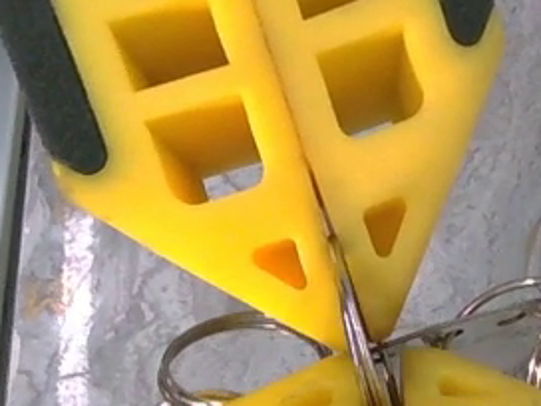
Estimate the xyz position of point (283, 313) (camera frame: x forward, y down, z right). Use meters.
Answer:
(0.088, 0.012, 0.002)

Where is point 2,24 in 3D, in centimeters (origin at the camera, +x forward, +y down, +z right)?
(8.3, -1.9, -2.7)

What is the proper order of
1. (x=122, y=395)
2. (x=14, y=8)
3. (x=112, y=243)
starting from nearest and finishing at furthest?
(x=14, y=8) < (x=122, y=395) < (x=112, y=243)

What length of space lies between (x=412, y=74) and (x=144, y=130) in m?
0.030

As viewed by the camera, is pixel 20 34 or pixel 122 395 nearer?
pixel 20 34

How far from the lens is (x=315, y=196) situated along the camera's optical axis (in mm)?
85

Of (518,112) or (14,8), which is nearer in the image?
(14,8)

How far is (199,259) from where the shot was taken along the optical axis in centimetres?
8.6

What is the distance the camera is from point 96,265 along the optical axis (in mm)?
286

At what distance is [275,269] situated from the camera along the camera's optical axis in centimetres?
8.8

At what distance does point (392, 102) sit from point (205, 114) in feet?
0.085

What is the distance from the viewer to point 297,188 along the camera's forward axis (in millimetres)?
85

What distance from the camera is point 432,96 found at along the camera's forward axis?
8.4 cm

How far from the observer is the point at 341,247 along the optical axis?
86mm

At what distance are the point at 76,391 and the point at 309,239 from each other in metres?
0.203

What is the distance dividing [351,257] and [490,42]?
0.029 meters

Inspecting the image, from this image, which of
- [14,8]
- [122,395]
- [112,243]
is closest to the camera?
[14,8]

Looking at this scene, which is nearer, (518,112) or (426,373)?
(426,373)

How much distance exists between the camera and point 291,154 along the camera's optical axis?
0.277 ft

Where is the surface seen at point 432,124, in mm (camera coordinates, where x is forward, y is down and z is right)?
(84, -9, 18)

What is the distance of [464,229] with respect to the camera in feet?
0.908

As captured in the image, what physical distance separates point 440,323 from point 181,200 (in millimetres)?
190
